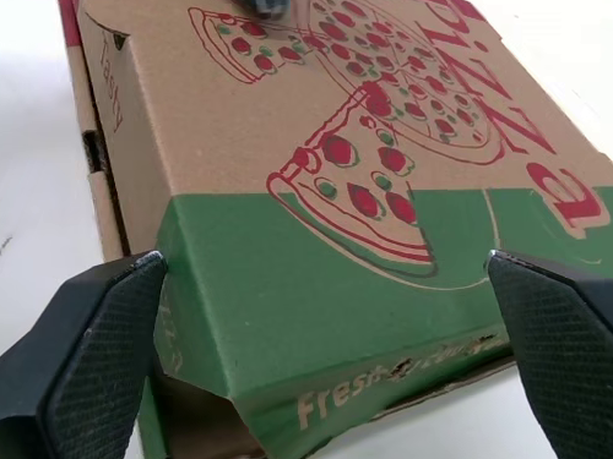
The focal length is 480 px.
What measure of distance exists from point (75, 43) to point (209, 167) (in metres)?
0.126

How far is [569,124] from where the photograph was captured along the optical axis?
0.715 ft

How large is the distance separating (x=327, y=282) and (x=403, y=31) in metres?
0.144

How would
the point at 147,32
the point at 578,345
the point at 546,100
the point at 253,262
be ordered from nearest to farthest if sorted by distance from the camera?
the point at 578,345, the point at 253,262, the point at 147,32, the point at 546,100

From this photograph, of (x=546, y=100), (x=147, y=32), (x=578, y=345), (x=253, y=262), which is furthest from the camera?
(x=546, y=100)

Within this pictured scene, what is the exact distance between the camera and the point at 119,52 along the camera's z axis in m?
0.127

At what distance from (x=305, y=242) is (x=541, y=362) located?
53 millimetres

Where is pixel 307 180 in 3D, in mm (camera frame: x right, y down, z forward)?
(0, -13, 123)

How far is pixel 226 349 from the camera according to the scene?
86mm

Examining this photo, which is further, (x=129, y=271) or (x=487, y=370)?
(x=487, y=370)

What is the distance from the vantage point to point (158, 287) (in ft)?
0.313

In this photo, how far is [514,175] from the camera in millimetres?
173

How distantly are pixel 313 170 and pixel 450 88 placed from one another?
3.79 inches

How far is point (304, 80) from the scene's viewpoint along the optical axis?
0.151 meters

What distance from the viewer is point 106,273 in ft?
0.265

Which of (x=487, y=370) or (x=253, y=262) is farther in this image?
(x=487, y=370)

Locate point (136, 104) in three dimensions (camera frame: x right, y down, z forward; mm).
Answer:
(-42, -31, 116)

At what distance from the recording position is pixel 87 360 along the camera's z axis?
0.213 feet

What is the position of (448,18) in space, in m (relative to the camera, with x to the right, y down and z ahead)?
(0.070, -0.104, 0.237)

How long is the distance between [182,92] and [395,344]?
7.8 centimetres

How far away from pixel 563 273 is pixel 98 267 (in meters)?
0.080

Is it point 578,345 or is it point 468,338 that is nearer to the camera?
point 578,345

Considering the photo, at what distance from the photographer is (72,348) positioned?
2.47 inches
